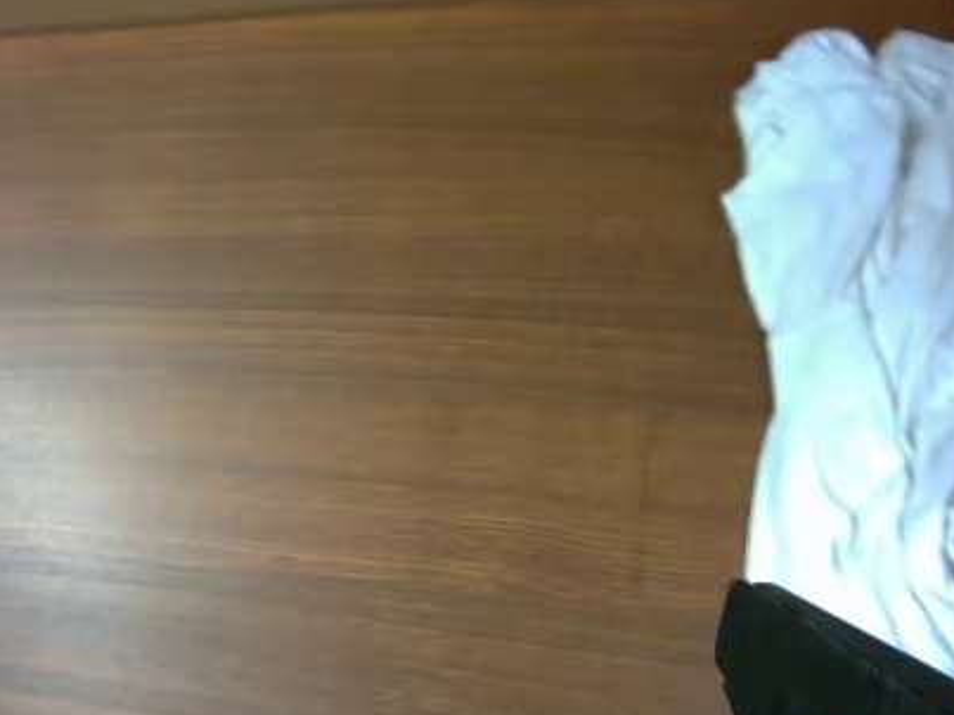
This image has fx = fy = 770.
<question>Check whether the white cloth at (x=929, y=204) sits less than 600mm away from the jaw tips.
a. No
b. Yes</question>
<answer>b</answer>
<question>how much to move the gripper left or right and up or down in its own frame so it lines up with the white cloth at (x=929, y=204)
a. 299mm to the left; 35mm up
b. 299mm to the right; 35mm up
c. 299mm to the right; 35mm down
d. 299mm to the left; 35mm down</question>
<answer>c</answer>
